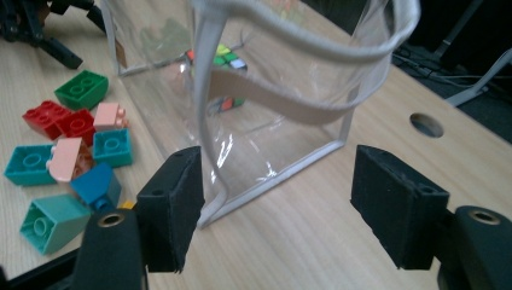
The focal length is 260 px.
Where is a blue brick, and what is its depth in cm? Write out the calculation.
Position in the image: (25, 172)
Opposite edges: (27, 146), (30, 185)
Size in pixels = sqrt((30 - 27)**2 + (185 - 146)**2) = 39 px
Physical size ~ 3.6 cm
Distance from the camera = focal length * physical size / size in pixels = 260 * 3.6 / 39 = 24.0 cm
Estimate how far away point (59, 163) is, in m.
0.224
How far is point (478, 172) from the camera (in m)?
0.333
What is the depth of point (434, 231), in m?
0.067
